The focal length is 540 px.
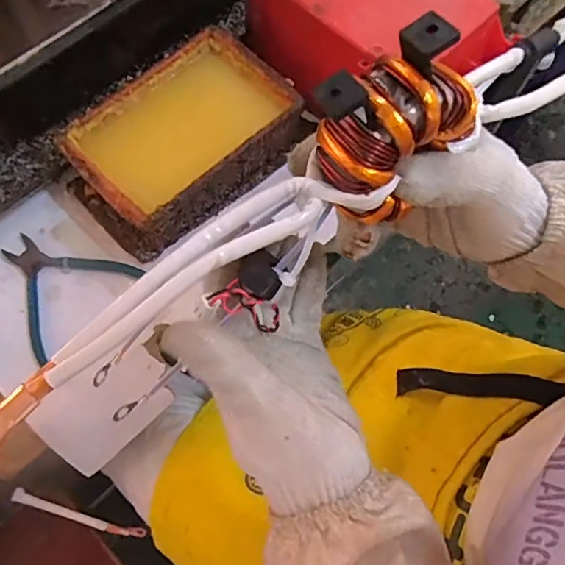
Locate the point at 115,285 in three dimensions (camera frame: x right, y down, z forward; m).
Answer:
(-0.157, 0.003, 0.506)

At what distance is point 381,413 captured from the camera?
0.474m

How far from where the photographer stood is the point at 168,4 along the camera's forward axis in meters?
0.555

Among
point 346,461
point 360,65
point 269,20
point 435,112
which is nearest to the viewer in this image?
point 435,112

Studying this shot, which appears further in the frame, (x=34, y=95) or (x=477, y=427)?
(x=34, y=95)

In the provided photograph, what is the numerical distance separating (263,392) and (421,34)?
172mm

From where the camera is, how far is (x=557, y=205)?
0.304 metres

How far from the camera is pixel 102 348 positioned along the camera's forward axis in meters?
0.239

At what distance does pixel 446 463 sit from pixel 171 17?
511 mm

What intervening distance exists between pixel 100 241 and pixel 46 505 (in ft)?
0.799

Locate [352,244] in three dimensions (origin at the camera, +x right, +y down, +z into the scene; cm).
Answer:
(3.8, -2.1, 29.4)

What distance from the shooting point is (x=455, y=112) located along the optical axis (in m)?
0.248

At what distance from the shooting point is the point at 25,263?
1.683 feet

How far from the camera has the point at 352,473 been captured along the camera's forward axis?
10.56 inches

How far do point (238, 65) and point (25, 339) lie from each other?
1.086ft

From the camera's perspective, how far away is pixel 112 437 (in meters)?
0.478

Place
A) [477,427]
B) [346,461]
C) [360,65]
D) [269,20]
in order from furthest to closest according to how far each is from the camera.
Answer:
[269,20] → [360,65] → [477,427] → [346,461]

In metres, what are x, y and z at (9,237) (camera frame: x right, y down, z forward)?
(-0.264, -0.044, 0.518)

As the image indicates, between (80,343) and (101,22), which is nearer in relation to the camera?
(80,343)

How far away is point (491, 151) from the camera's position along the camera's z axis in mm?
283

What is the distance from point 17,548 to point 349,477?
0.424 m

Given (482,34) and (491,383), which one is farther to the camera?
(482,34)

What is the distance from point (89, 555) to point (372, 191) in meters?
0.478
